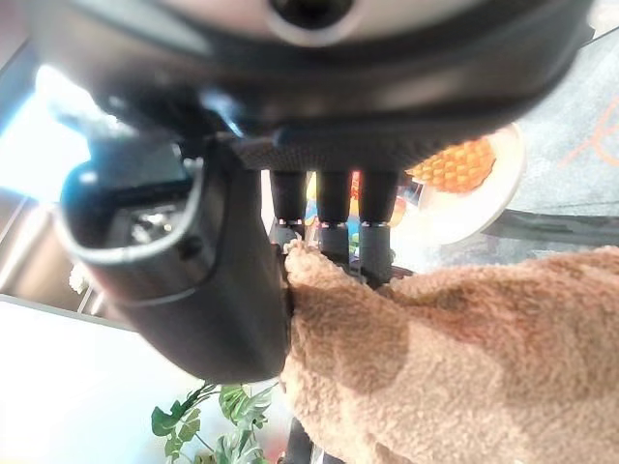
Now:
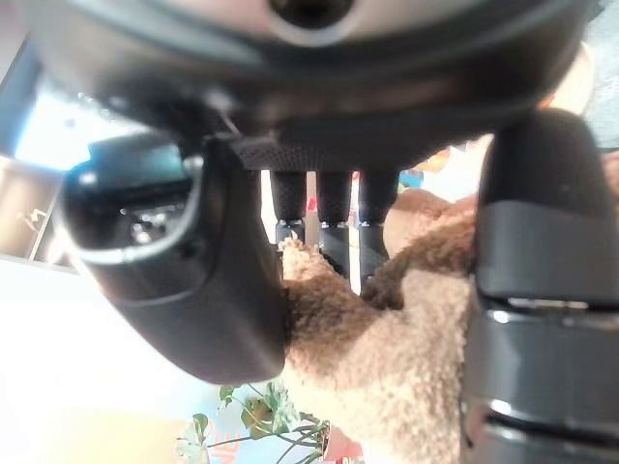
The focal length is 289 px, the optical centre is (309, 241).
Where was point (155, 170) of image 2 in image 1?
moved
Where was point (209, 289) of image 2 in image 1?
on the gripper
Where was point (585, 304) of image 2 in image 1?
out of view
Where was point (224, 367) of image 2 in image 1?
on the gripper
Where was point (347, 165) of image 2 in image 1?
on the gripper
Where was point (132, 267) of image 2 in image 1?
on the gripper
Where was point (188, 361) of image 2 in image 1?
on the gripper
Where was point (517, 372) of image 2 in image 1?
out of view
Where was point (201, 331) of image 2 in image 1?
on the gripper
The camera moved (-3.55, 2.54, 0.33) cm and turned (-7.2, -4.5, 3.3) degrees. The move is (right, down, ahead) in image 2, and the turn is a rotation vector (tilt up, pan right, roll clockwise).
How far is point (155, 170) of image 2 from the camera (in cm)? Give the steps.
Same point in image 1: it moved, so can't triangulate
Depth by eye ≈ 5.3 cm
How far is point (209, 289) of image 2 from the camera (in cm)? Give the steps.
Same point in image 1: it moves with the camera, so can't triangulate
Depth by eye ≈ 6.1 cm
